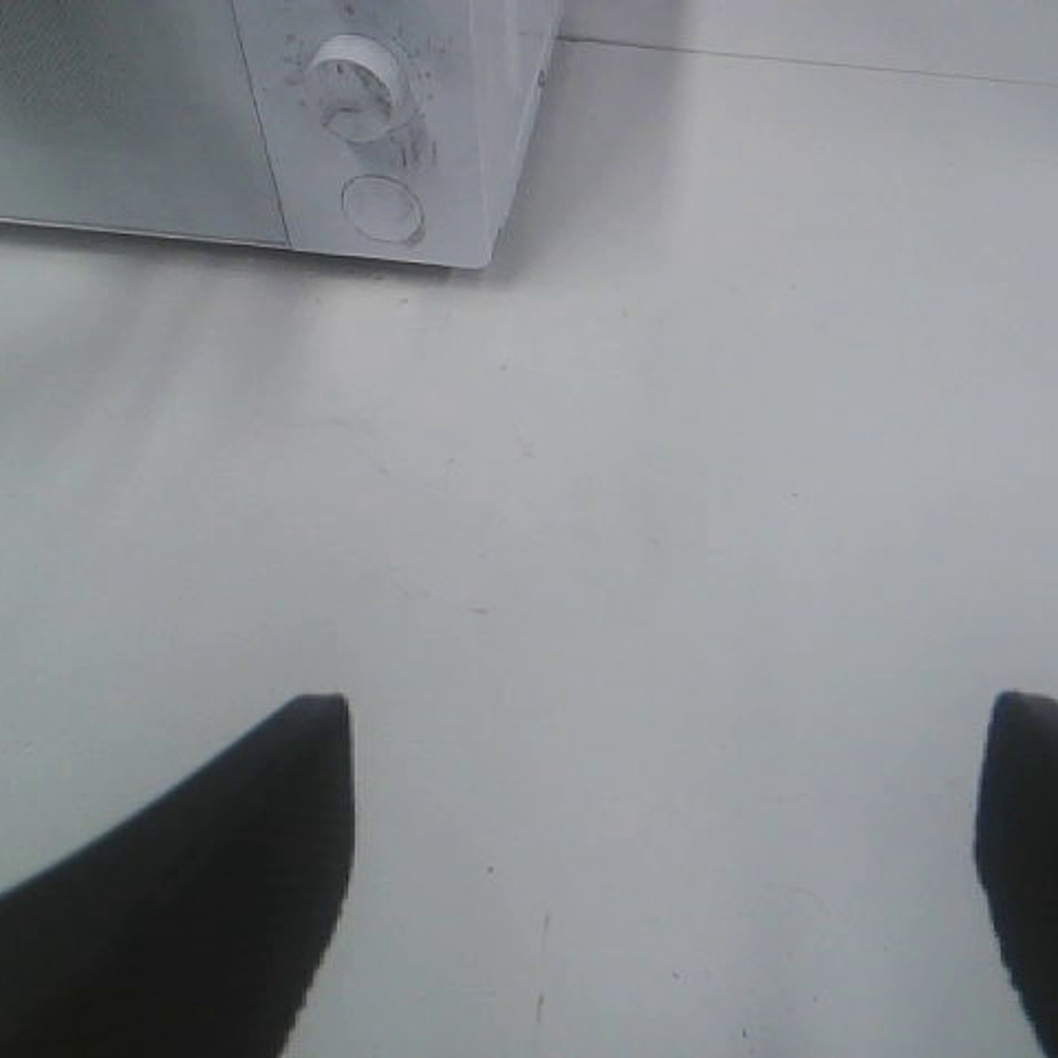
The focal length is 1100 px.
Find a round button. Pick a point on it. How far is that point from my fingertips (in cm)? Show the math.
Where the fingertips would meet: pixel (674, 772), depth ≈ 12.0 cm
Round button: pixel (355, 78), depth ≈ 42.6 cm
Ahead = object depth − fingertip depth = 42.6 − 12.0 = 30.6 cm
Right of the fingertips ≈ -12.2 cm
Down from the fingertips ≈ -18.8 cm
Straight-line distance = √(ahead² + right² + down²) = √(30.6² + (-12.2)² + (-18.8)²) = 37.9 cm
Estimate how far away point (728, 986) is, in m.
0.338
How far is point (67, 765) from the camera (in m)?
0.370
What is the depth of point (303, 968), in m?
0.104
